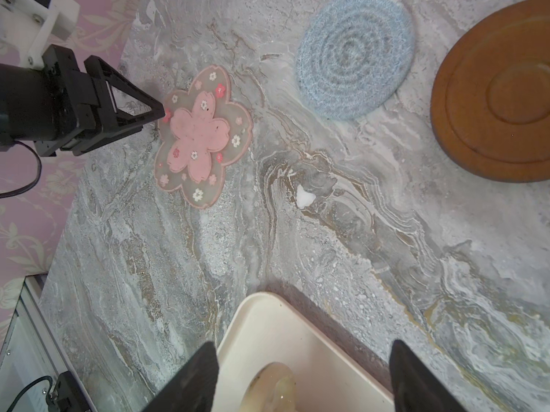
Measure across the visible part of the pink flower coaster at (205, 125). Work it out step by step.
Actual size ~ 14.6 cm
Edges: (165, 191), (230, 84)
Size in the image = sqrt((230 - 165)**2 + (191 - 84)**2) = 125 px
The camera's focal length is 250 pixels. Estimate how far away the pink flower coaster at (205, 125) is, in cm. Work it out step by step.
Distance = focal length * actual size / size in the image = 250 * 14.6 / 125 = 29.2 cm
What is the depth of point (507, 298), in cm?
16.1
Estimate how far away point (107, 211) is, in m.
0.368
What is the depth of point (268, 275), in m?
0.242
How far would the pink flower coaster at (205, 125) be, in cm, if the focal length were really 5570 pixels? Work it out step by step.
Distance = focal length * actual size / size in the image = 5570 * 14.6 / 125 = 650.6 cm
